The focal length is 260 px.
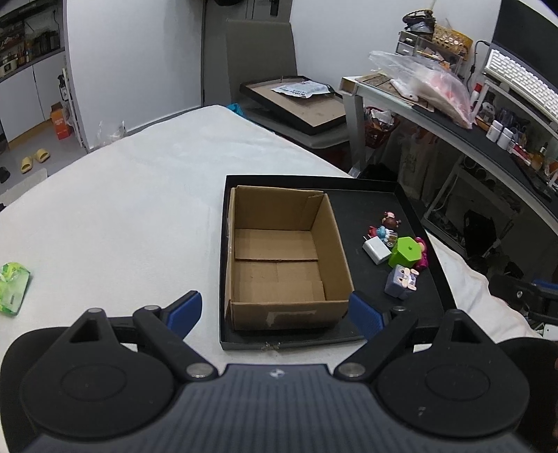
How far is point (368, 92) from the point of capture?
1.668 feet

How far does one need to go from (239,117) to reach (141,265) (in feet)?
1.884

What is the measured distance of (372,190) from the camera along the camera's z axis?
1.887 feet

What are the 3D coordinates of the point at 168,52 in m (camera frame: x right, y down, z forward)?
(-0.688, -1.152, 1.268)

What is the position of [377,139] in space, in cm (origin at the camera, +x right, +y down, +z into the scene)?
(33.0, -29.9, 75.3)

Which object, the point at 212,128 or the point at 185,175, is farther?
the point at 212,128

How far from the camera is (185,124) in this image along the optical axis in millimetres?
726

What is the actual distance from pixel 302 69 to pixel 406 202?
88.6 cm

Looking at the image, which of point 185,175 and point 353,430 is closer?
point 353,430

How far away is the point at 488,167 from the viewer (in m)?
0.388

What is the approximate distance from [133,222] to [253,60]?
0.824 meters

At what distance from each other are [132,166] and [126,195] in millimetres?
117

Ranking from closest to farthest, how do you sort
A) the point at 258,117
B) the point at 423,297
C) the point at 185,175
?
1. the point at 423,297
2. the point at 185,175
3. the point at 258,117

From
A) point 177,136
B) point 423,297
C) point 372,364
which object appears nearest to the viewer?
point 372,364

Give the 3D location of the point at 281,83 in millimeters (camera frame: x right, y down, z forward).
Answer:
(28, -621, 958)

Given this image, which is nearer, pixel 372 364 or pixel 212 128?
pixel 372 364

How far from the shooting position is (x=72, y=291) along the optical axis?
33.5 cm

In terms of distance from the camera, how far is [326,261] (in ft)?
1.294

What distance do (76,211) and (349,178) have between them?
2.027 ft

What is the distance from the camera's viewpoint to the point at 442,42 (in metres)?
0.490

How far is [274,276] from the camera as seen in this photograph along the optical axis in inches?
15.95

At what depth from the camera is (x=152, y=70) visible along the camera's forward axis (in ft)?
4.194

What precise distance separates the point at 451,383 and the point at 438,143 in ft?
2.880
